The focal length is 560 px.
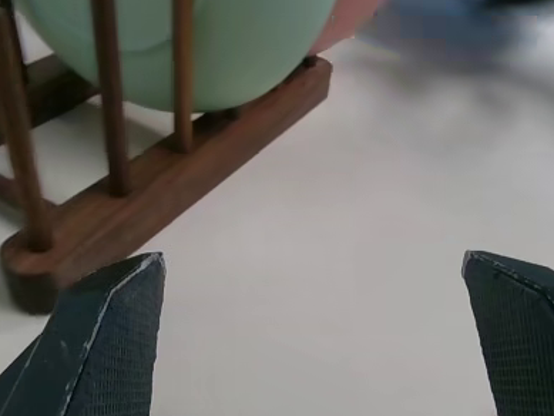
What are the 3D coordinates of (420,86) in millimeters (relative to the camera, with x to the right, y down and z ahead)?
(90, -76, 356)

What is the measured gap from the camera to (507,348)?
87 mm

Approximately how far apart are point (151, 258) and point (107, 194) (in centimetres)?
11.9

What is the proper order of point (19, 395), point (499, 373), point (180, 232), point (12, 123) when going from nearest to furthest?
point (19, 395) → point (499, 373) → point (12, 123) → point (180, 232)

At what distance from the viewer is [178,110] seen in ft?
0.720

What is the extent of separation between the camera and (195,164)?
0.233 metres

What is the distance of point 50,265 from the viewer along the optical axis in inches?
7.04

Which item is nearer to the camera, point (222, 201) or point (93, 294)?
point (93, 294)

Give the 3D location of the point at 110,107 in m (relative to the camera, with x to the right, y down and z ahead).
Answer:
(-0.055, -0.033, 0.185)

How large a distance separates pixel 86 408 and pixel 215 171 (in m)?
0.188

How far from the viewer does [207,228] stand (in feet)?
0.779

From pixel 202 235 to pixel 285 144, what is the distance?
3.21 inches

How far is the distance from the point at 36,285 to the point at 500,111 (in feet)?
0.919

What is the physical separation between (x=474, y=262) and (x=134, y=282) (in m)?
0.060

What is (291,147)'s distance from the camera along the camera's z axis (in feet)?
0.958

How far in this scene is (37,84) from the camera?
0.896 feet

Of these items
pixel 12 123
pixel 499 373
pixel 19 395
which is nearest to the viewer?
pixel 19 395

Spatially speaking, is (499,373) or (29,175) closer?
(499,373)

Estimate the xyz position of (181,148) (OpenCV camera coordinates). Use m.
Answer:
(-0.039, -0.024, 0.232)

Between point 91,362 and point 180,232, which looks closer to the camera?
point 91,362

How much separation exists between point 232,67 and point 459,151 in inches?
5.70

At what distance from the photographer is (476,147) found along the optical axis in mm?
309

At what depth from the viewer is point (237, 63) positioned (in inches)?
8.50
